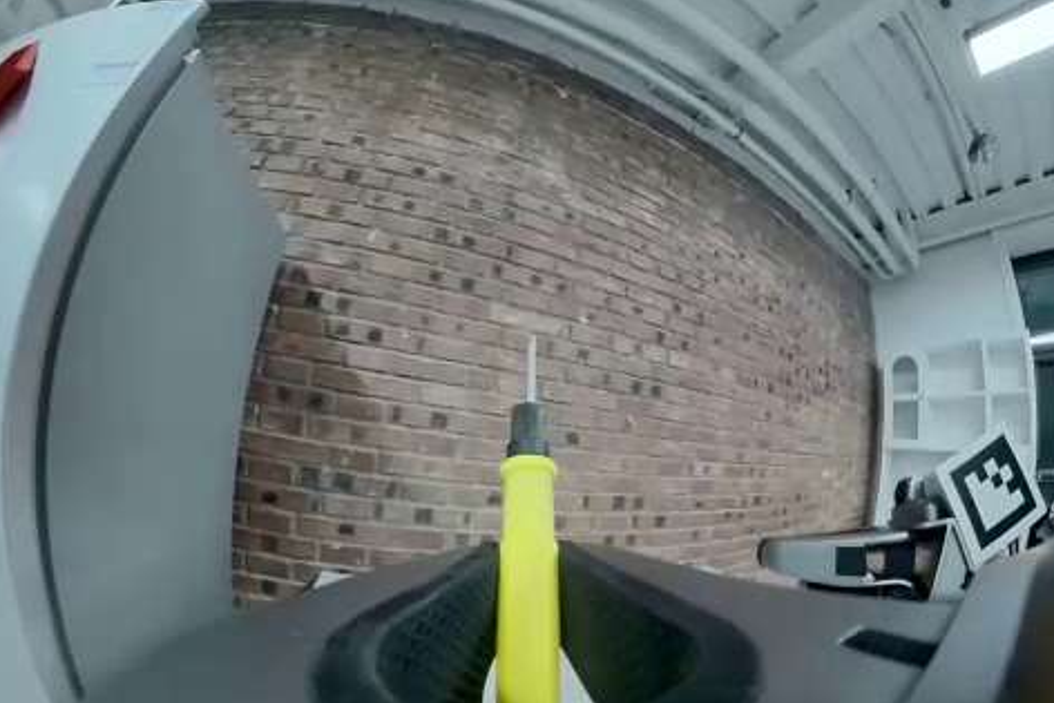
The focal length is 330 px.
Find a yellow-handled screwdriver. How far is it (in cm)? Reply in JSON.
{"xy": [530, 692], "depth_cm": 7.5}
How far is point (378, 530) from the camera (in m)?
0.713
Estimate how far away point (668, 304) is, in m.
1.028
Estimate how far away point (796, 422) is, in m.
1.253
